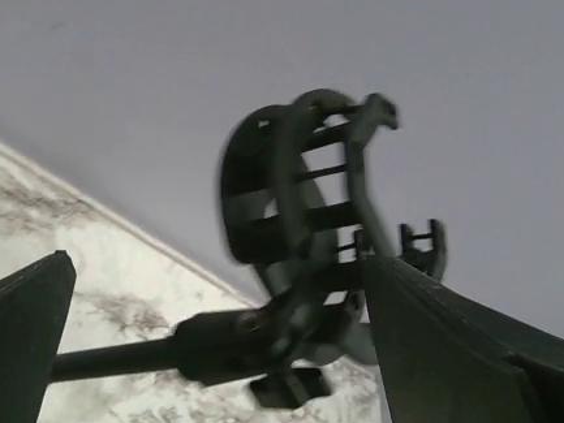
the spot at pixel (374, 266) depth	14.2 centimetres
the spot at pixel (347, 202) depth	16.6 centimetres
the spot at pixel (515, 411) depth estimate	7.3 centimetres
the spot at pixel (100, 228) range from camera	46.1 centimetres
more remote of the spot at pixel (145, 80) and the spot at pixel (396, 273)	The spot at pixel (145, 80)
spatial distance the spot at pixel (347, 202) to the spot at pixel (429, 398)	7.4 centimetres
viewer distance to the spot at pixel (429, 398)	10.4 centimetres
